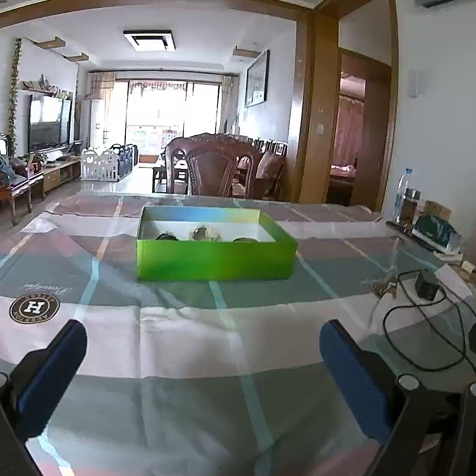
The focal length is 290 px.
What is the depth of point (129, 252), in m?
0.565
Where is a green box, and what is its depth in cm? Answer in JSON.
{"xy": [270, 258], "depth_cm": 48.4}
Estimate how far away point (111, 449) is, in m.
0.192
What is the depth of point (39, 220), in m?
0.686
